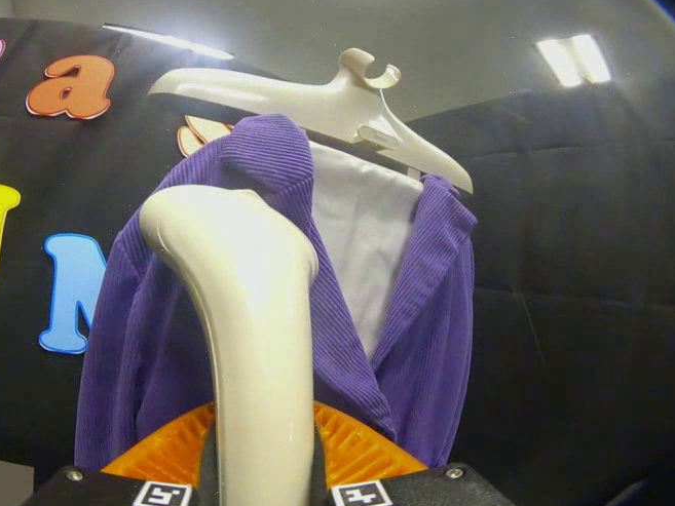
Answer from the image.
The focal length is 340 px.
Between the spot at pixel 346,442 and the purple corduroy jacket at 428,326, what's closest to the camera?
The spot at pixel 346,442
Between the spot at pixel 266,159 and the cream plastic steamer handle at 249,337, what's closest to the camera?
The cream plastic steamer handle at 249,337
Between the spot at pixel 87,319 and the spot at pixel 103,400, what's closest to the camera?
The spot at pixel 103,400
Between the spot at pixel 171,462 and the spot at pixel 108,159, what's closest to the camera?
The spot at pixel 171,462
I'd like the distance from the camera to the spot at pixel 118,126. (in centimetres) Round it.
62 cm
